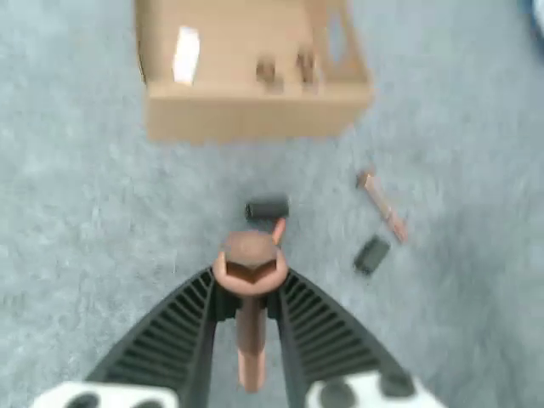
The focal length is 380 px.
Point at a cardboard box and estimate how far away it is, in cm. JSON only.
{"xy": [225, 106], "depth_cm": 29.9}
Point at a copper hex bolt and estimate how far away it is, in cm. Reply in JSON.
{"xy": [367, 178], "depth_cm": 36.2}
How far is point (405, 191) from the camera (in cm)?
38.7
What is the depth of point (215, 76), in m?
0.37
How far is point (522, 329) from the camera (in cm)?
36.8
